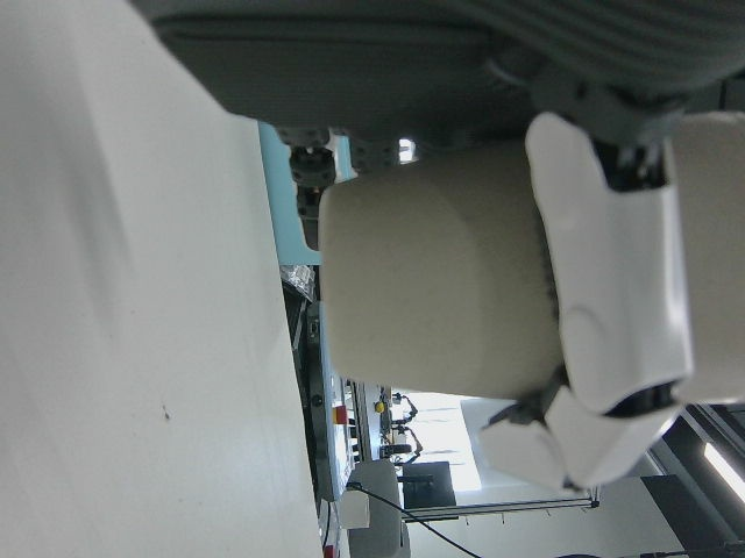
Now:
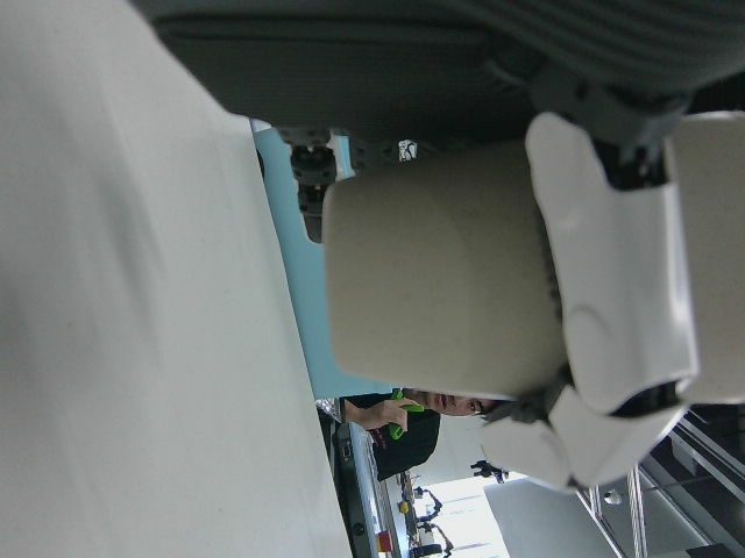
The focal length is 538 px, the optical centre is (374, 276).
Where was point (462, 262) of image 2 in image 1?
moved
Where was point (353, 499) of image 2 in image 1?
[315, 372]
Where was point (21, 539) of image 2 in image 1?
out of view
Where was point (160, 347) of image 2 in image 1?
[63, 119]
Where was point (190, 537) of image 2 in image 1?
[86, 320]
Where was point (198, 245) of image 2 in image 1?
[134, 41]
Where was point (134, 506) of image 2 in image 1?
[7, 259]
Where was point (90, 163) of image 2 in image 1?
out of view
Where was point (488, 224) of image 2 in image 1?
moved
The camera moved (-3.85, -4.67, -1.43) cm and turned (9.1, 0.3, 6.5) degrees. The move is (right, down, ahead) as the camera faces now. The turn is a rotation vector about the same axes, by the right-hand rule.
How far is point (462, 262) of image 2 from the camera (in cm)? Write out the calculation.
In image 1: it moved, so can't triangulate
Depth by eye ≈ 10.3 cm
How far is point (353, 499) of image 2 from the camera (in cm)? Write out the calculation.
In image 1: (315, 372)
Lens distortion: small
Corrected for the turn = (315, 372) rotated by (-9.1, -0.3, -6.5) degrees = (326, 470)
Shift in y = 470 - 499 = -29 px
Pixels from centre = 470 - 276 = 194 px
Depth = (focal length · move down - pixels from centre · move ahead) / shift = (538 · (-4.67) - 194 · (-1.43)) / (-29) = (-2512.46 - (-277.42)) / (-29) = -2235.04 / (-29) = 77.1 cm
